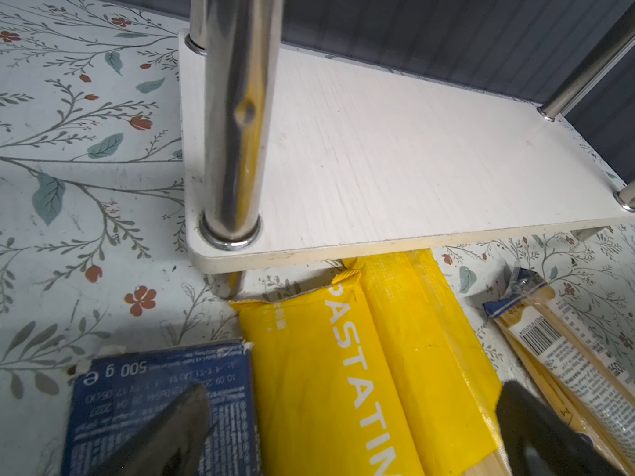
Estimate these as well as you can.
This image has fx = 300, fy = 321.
The yellow bag near (319, 377) closer than 1.2 inches to the fingertips? (Y/N) Answer: N
